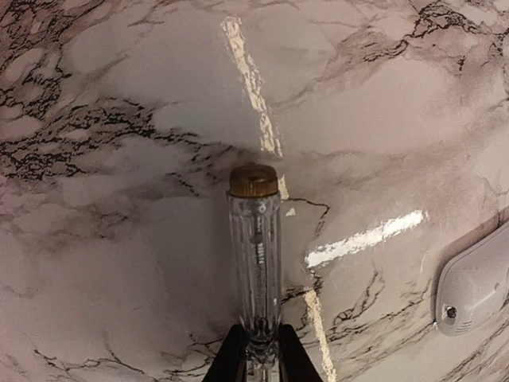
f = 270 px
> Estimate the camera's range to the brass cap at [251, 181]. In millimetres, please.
76
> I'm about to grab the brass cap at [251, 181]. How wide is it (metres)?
0.013
